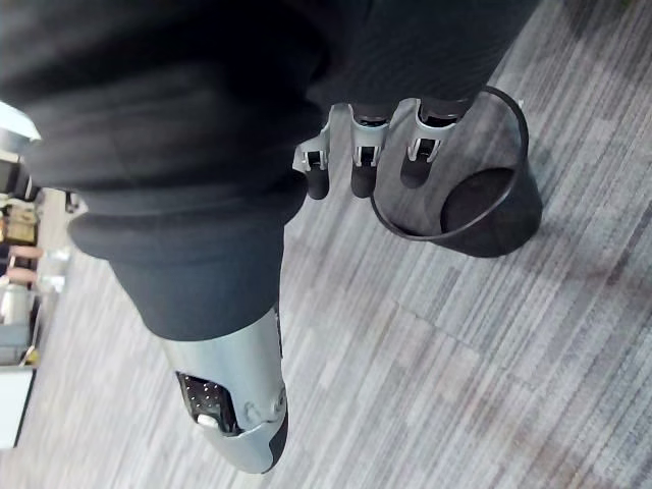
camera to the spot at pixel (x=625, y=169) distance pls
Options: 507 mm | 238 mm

507 mm

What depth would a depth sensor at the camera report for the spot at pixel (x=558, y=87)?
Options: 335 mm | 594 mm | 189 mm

594 mm

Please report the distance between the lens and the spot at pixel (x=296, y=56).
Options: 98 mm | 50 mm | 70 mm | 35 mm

50 mm

